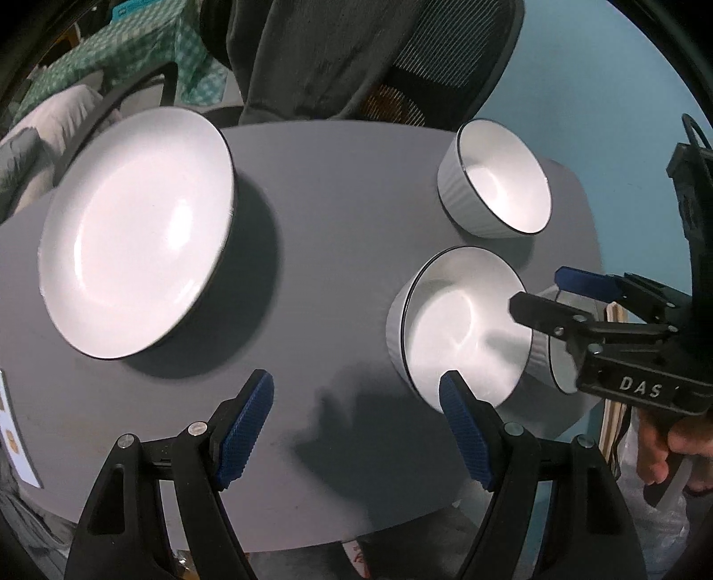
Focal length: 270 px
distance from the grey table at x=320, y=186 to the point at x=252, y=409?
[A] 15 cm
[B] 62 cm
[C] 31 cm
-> A
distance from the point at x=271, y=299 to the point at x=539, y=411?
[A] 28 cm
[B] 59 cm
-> A
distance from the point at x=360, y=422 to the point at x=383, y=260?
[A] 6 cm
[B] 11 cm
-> B
